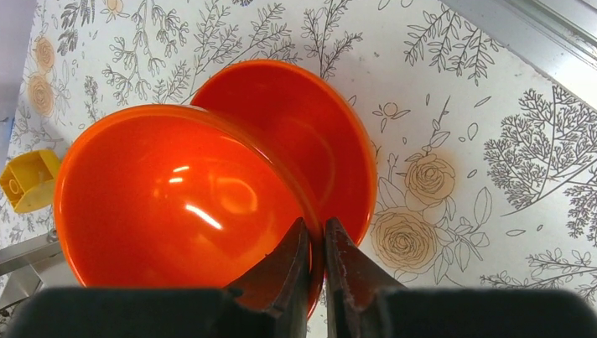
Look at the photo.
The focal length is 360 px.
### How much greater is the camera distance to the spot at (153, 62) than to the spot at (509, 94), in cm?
10.8

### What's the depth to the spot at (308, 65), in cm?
21.7

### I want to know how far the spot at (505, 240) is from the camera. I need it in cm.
18.2

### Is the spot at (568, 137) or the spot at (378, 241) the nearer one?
spot at (568, 137)

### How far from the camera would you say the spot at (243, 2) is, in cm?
23.0

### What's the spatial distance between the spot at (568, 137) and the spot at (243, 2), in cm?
19.5

